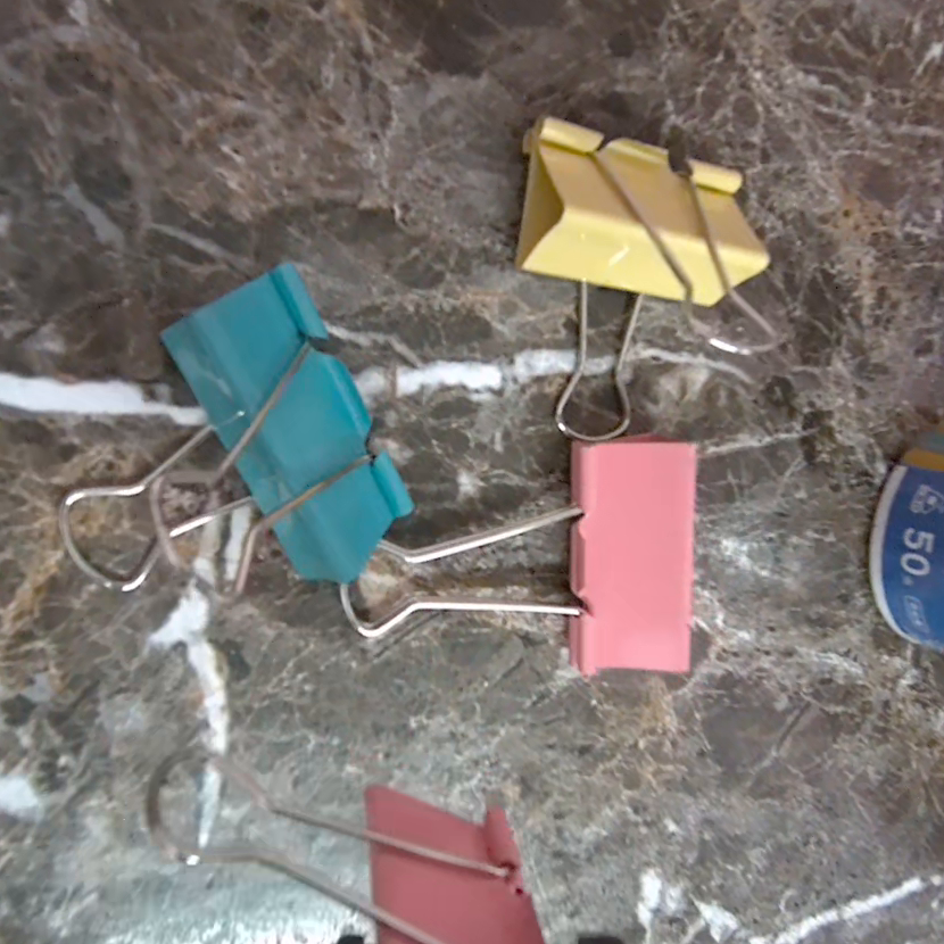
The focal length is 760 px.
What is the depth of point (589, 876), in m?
0.206
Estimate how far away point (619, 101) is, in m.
0.166
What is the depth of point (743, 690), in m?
0.214
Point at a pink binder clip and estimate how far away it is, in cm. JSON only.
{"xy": [630, 628], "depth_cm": 17.8}
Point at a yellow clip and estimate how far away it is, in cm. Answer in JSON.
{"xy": [585, 240], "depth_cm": 15.0}
